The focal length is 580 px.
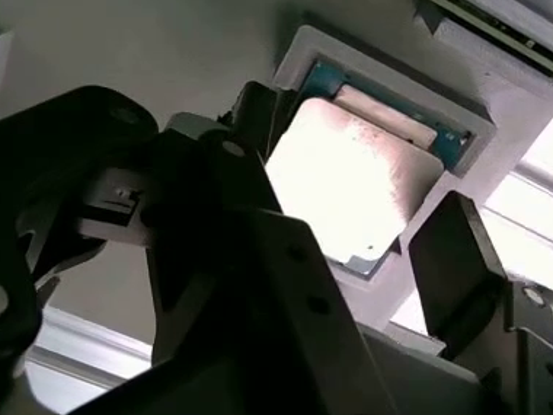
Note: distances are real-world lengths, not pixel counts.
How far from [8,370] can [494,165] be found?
0.456 feet

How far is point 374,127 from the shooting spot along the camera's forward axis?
14.6cm

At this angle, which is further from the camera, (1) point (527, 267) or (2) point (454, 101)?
(1) point (527, 267)

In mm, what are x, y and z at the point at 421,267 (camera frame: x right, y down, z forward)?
(38, 15, 147)

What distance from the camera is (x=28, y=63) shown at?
0.162 metres

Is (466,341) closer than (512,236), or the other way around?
(466,341)

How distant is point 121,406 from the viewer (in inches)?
2.57

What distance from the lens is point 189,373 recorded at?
0.073 metres

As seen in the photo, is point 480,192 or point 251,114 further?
point 480,192

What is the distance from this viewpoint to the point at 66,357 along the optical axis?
0.236m

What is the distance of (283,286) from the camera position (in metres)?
0.082

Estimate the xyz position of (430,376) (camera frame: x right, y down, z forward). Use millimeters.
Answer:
(24, 26, 88)

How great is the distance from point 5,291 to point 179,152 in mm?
51

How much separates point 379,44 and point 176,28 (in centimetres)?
5.4

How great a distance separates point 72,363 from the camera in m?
0.238

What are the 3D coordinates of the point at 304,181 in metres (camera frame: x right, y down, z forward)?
(0.008, -0.007, 0.156)

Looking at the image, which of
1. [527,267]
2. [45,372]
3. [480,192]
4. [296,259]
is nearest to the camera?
[296,259]

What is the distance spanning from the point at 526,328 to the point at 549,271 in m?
0.098

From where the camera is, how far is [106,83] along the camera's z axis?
0.164 metres

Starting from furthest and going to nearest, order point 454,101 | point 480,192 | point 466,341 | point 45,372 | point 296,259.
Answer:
point 45,372
point 480,192
point 454,101
point 466,341
point 296,259

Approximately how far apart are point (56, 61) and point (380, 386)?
0.131 metres

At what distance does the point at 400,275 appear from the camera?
19.1cm

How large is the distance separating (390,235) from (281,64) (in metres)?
0.057
